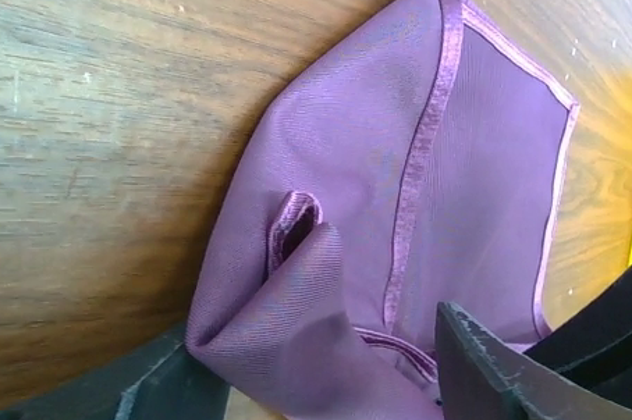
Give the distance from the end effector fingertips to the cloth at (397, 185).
6.7 cm
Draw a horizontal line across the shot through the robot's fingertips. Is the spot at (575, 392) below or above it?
below
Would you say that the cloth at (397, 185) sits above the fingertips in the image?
yes
